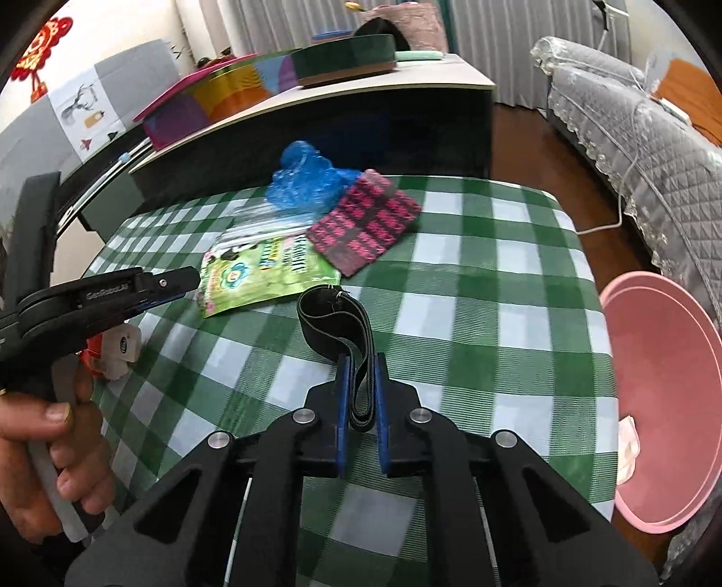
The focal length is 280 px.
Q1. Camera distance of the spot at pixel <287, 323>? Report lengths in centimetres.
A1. 17.5 centimetres.

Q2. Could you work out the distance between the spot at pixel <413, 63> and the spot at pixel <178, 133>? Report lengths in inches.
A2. Straight line: 17.3 inches.

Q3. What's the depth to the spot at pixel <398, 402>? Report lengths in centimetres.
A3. Somewhere near 8.7 centimetres.

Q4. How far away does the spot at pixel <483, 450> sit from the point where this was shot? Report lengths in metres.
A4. Its depth is about 0.068 metres.

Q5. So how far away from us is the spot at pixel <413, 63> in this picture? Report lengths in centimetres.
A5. I'd say 38.5 centimetres.

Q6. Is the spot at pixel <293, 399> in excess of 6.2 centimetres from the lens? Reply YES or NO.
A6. YES

